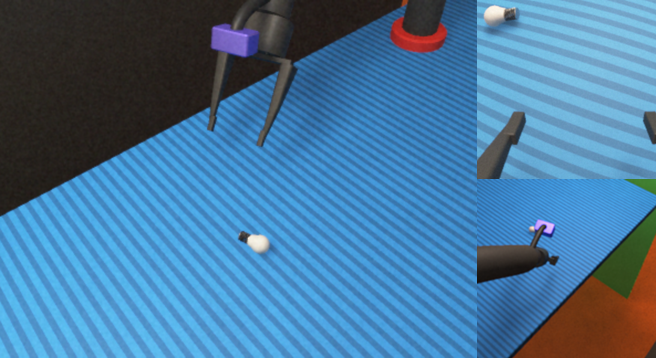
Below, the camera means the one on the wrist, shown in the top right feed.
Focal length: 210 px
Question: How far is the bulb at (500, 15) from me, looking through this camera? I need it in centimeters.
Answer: It's 17.5 cm away.

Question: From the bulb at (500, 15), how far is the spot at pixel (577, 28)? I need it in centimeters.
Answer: It's about 7.3 cm.

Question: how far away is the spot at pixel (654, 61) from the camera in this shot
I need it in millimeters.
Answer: Roughly 157 mm.

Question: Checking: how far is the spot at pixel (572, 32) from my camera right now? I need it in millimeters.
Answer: Estimated at 176 mm.

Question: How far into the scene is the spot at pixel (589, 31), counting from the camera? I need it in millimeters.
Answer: Around 174 mm.

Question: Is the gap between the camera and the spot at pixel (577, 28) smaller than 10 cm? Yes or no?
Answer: No

